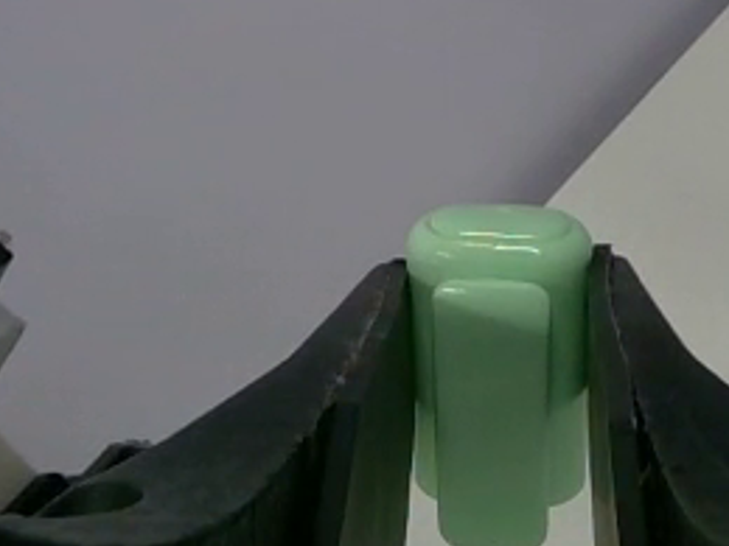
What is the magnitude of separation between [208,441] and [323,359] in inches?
0.80

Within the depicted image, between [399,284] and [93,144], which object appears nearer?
[399,284]

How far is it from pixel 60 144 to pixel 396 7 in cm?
19.0

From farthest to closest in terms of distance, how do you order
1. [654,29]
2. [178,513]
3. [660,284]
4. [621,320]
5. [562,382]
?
[654,29] → [660,284] → [562,382] → [621,320] → [178,513]

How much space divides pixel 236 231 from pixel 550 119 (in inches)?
8.02

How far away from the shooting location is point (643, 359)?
10.4 cm

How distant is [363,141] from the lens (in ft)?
2.103

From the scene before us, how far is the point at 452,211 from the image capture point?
0.467ft

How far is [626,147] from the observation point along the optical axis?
2.164ft

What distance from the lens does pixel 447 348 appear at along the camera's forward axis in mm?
135

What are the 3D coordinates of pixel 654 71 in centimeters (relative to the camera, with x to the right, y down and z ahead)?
(18.8, -13.0, 69.6)

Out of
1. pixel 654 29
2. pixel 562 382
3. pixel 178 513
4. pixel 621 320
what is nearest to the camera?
pixel 178 513

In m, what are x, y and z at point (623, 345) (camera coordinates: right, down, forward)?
(0.025, 0.007, 0.108)

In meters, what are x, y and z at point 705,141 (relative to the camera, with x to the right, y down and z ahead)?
(0.196, -0.075, 0.618)

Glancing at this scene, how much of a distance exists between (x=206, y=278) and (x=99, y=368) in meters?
0.073

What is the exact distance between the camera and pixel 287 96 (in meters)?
0.614

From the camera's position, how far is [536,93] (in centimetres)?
67.1

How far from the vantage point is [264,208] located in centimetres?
63.7

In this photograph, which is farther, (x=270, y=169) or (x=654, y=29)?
(x=654, y=29)

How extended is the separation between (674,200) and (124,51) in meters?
0.304

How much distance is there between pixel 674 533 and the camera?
6.3 centimetres

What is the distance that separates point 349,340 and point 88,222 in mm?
508

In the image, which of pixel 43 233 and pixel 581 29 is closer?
pixel 43 233
